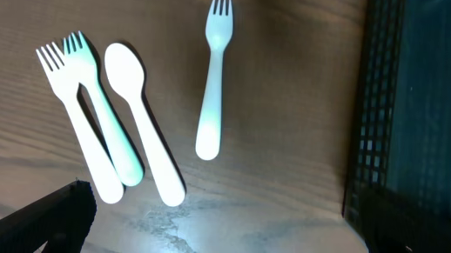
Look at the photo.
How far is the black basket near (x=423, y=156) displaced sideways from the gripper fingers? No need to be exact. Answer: Right 193mm.
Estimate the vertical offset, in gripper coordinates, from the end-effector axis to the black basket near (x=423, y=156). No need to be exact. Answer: Down 96mm.
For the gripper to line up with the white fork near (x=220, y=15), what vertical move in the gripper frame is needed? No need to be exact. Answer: Up 22mm.
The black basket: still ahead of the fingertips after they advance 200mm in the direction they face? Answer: No.
